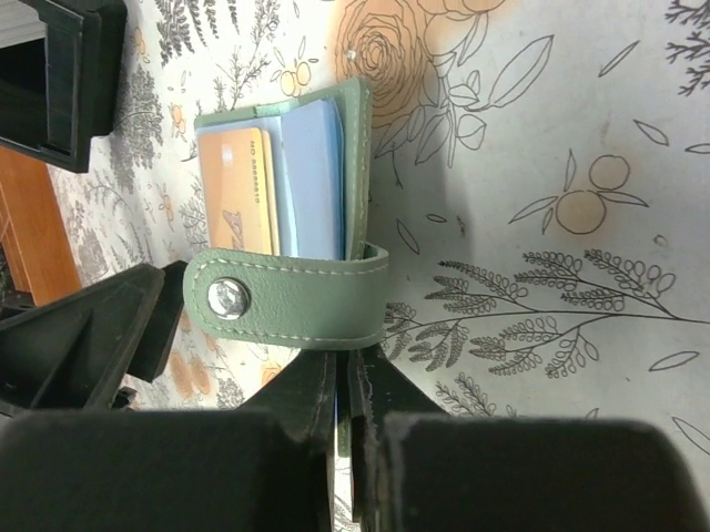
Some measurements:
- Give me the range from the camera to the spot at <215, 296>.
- I'd estimate 10.6 cm.
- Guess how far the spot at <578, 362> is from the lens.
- It's 12.1 cm away.
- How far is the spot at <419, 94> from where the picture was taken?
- Around 13.9 cm.
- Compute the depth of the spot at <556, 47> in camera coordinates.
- About 10.8 cm.
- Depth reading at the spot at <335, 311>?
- Somewhere near 10.7 cm.
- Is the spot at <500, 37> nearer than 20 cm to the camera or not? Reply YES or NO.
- YES
